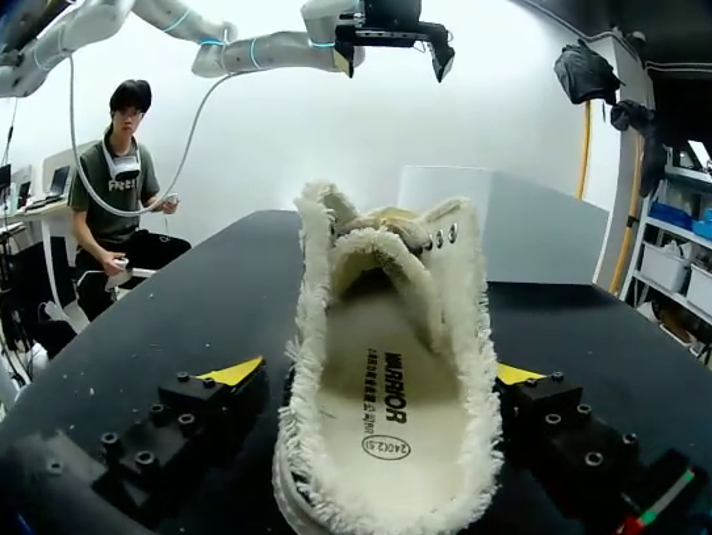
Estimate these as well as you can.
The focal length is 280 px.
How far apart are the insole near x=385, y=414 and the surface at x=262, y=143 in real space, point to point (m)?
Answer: 1.568 meters.
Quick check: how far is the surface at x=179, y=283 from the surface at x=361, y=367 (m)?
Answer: 0.210 meters.
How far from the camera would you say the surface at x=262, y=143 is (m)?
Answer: 1.368 meters.
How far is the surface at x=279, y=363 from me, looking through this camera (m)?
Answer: 0.153 meters.
